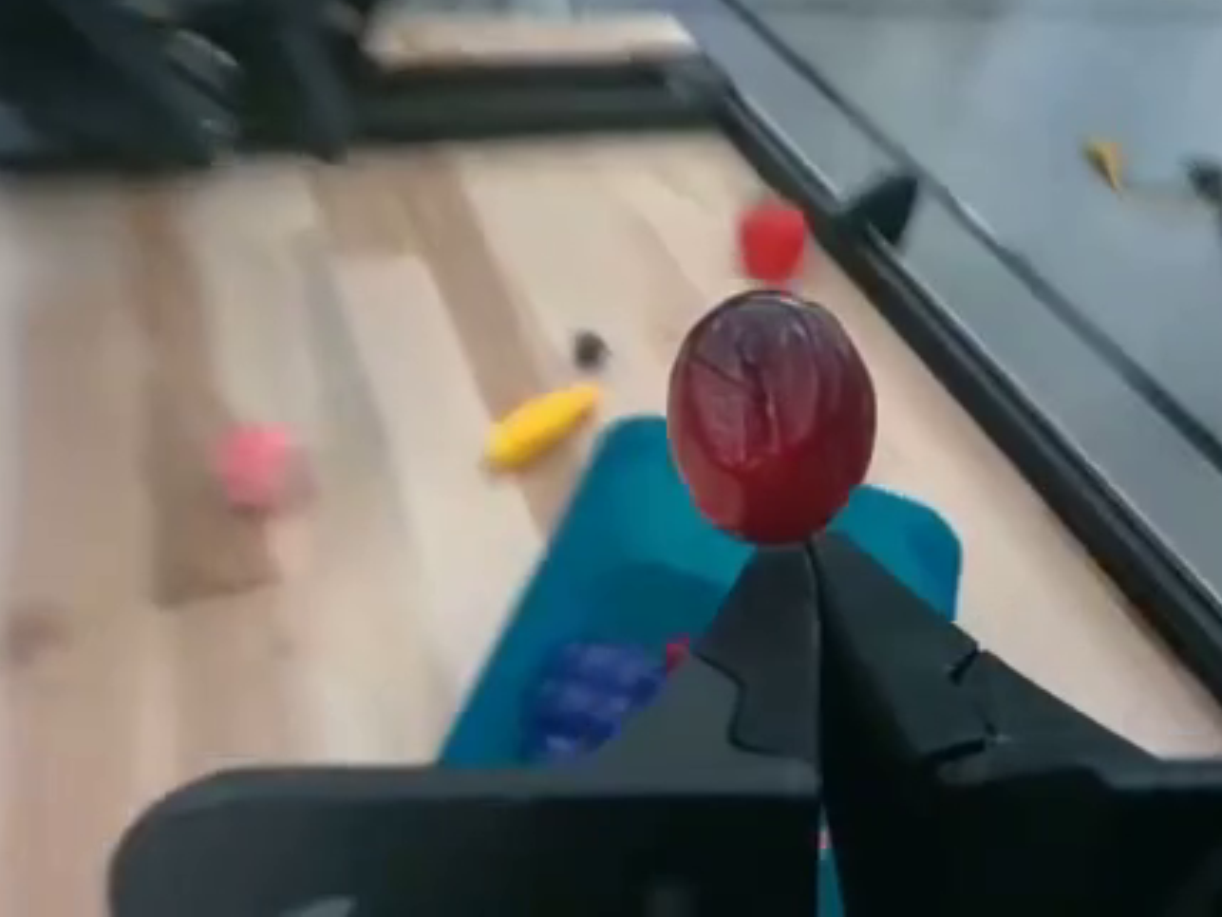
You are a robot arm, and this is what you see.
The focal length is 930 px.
estimated width of the red cherry seen at column 773, row 394 (centimeters) = 2.2
